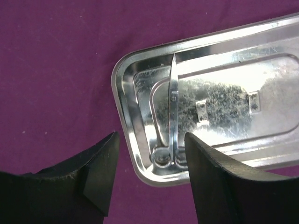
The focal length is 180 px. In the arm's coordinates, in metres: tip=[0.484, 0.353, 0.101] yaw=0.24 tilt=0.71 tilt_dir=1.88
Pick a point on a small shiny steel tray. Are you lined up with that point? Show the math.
Small shiny steel tray: at (261, 70)
Going straight down, the gripper lands at: (155, 120)
Gap right in the picture ≈ 0.116 m
Gap up in the picture ≈ 0.058 m
Picture right, in the arm's axes = (cos(yaw), sin(yaw)) = (cos(0.24), sin(0.24)) = (0.971, 0.238)
Picture up, in the arm's axes = (-sin(yaw), cos(yaw)) = (-0.238, 0.971)
Move = gap right * picture right + gap up * picture up = 0.116 * (0.971, 0.238) + 0.058 * (-0.238, 0.971) = (0.099, 0.084) m
Goal = tip + move = (0.484, 0.353) + (0.099, 0.084) = (0.583, 0.437) m
Distance to move = sqrt(0.099^2 + 0.084^2) = 0.130 m
Lined up (within 0.02 m)? 0.130 >= 0.02, so no
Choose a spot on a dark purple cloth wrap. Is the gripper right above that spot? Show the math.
Dark purple cloth wrap: at (56, 70)
Going straight down, the gripper lands at: (155, 120)
Gap right in the picture ≈ -0.115 m
Gap up in the picture ≈ 0.058 m
Picture right, in the arm's axes = (cos(yaw), sin(yaw)) = (cos(0.24), sin(0.24)) = (0.971, 0.238)
Picture up, in the arm's axes = (-sin(yaw), cos(yaw)) = (-0.238, 0.971)
Move = gap right * picture right + gap up * picture up = -0.115 * (0.971, 0.238) + 0.058 * (-0.238, 0.971) = (-0.125, 0.029) m
Goal = tip + move = (0.484, 0.353) + (-0.125, 0.029) = (0.359, 0.382) m
Distance to move = sqrt((-0.125)^2 + 0.029^2) = 0.128 m
Lined up (within 0.02 m)? 0.128 >= 0.02, so no
